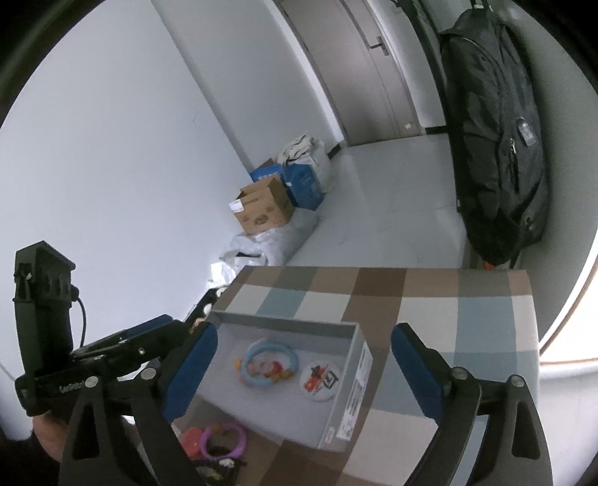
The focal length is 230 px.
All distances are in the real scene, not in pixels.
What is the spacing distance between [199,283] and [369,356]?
108.6 cm

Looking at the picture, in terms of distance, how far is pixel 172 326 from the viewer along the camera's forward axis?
13.3cm

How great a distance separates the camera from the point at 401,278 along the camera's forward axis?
25.8 cm

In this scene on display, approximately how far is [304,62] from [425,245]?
218.8 centimetres

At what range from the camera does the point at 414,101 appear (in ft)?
5.34

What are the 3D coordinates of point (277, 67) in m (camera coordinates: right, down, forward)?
(-0.239, -1.651, 1.468)

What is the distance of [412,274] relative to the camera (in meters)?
0.25

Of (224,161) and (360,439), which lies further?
(224,161)

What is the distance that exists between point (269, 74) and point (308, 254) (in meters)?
1.53

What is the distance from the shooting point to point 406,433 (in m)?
0.13

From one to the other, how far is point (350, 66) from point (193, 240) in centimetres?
212.0

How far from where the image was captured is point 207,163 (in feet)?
3.57

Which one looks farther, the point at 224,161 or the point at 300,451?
the point at 224,161

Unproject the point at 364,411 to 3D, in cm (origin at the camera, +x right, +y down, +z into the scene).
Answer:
(5.1, 13.0, 16.3)

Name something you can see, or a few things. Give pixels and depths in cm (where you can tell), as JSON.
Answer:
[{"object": "light blue bangle", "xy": [267, 360]}, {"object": "black backpack", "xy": [496, 149]}, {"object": "checked table", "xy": [429, 318], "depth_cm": 20.3}, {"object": "round white badge", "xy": [320, 377], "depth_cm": 20.1}, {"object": "shallow grey box", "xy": [351, 393], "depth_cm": 14.7}, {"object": "purple bangle", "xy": [223, 440]}]

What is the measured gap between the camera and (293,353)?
233mm

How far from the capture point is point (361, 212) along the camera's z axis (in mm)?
1225

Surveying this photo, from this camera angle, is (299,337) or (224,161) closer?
(299,337)
